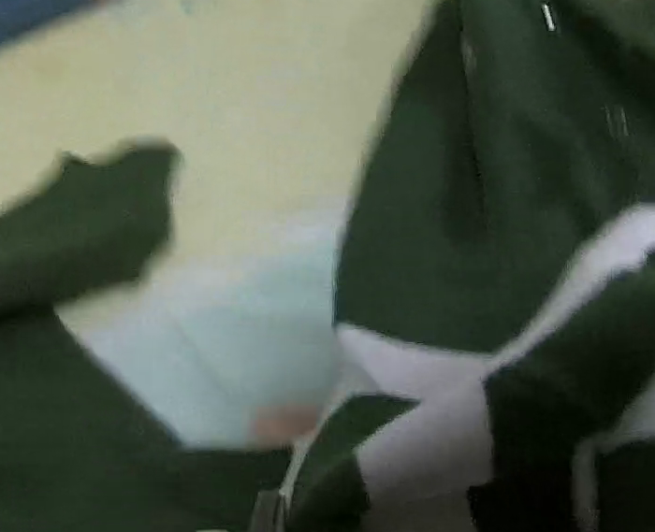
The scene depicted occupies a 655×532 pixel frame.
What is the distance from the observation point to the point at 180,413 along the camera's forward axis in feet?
0.821

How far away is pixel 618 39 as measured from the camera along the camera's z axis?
36.2cm

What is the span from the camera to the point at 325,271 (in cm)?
29.2

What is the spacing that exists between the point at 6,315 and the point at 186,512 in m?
0.129

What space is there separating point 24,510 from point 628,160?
0.302 m

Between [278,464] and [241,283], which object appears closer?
[278,464]

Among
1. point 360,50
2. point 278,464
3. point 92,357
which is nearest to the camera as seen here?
point 278,464

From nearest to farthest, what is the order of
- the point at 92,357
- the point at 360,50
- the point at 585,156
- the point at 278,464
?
the point at 278,464 → the point at 92,357 → the point at 585,156 → the point at 360,50

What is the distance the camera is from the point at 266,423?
0.245 metres

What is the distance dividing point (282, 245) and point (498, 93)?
12.9cm

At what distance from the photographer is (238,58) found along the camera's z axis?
1.360 ft

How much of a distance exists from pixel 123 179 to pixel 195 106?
2.81 inches

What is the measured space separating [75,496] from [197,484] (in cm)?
4.6

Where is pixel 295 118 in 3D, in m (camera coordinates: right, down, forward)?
(-0.017, -0.079, 0.367)

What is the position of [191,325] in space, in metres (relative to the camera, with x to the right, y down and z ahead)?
(-0.055, 0.024, 0.277)

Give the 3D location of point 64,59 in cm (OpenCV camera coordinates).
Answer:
(-17.6, -14.4, 43.7)

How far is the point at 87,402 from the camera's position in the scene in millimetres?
253

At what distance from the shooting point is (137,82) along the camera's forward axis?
16.01 inches

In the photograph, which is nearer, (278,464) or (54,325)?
(278,464)

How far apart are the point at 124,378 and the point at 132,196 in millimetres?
99

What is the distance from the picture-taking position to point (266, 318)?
0.908ft

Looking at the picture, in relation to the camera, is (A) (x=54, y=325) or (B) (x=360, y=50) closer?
(A) (x=54, y=325)

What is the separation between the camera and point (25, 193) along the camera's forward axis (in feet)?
1.130
